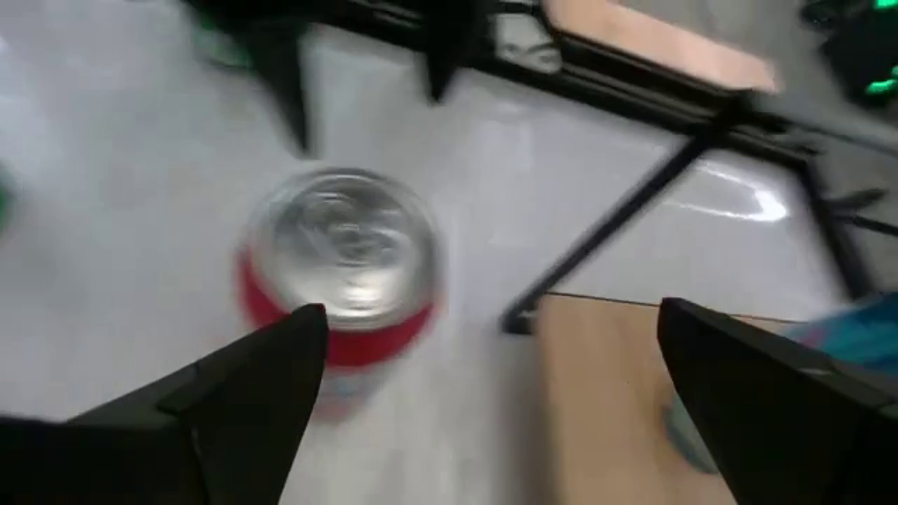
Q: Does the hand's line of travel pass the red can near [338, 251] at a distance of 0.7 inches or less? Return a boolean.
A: False
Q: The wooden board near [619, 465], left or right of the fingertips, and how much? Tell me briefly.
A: Roughly 2.6 inches right for the wooden board near [619, 465].
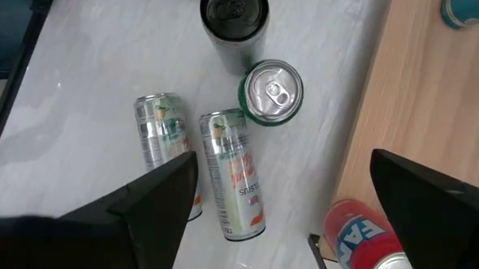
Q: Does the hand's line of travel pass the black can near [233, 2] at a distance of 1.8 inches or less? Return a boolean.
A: False
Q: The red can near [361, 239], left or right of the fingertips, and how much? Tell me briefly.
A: Roughly 3.1 inches right for the red can near [361, 239].
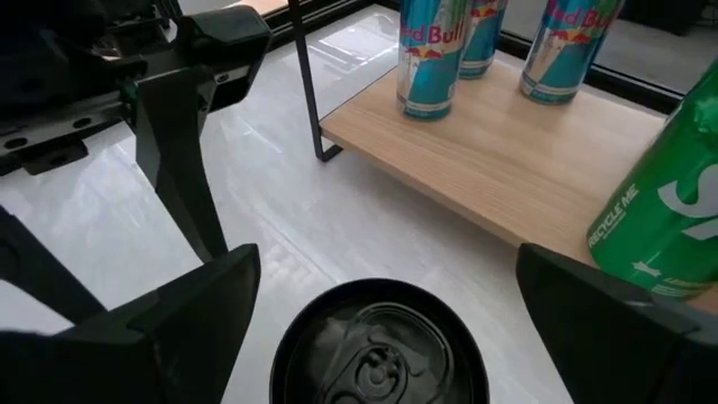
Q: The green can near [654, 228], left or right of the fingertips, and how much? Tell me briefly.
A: Roughly 5.5 inches right for the green can near [654, 228].
